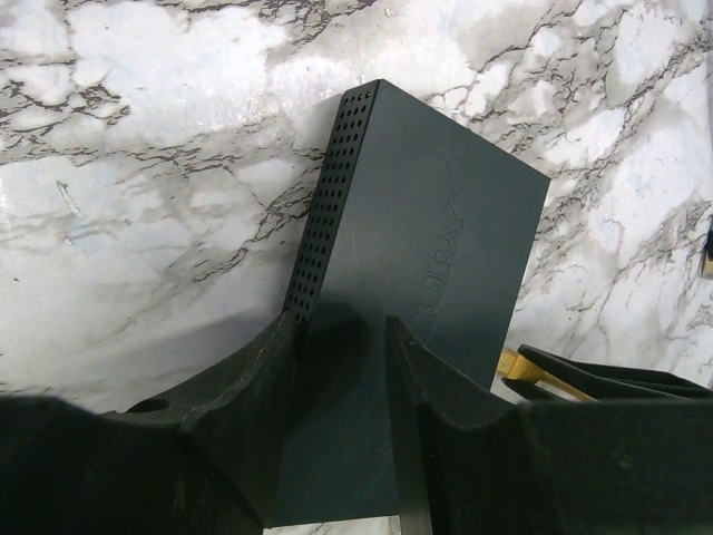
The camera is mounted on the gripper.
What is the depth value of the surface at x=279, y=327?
approximately 5.1 in
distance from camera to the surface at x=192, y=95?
approximately 5.5 in
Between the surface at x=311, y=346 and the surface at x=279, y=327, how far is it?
approximately 0.8 in
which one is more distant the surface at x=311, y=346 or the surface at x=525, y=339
the surface at x=525, y=339
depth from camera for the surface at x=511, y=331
approximately 9.4 in
